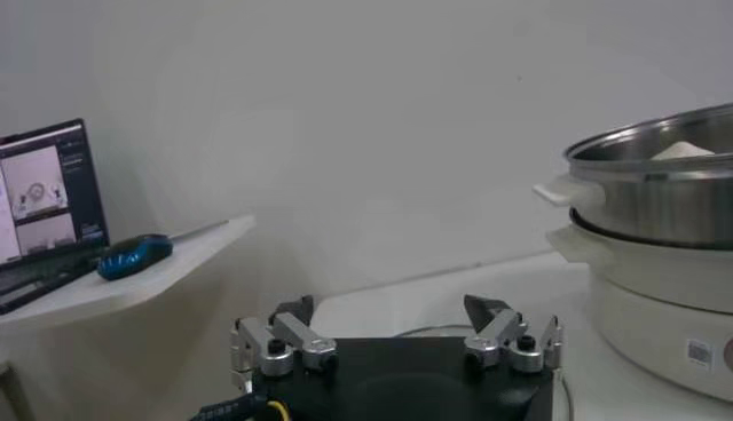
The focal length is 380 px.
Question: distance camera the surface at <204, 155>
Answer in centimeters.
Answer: 74.2 centimeters, roughly.

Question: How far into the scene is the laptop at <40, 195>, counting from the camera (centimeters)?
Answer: About 69.5 centimeters from the camera.

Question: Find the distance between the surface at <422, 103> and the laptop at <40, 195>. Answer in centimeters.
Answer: Just about 72.7 centimeters.

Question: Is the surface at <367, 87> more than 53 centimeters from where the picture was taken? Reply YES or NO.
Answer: YES

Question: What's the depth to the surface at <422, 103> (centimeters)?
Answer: Close to 67.6 centimeters.

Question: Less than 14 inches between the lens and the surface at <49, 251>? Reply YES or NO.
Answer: NO

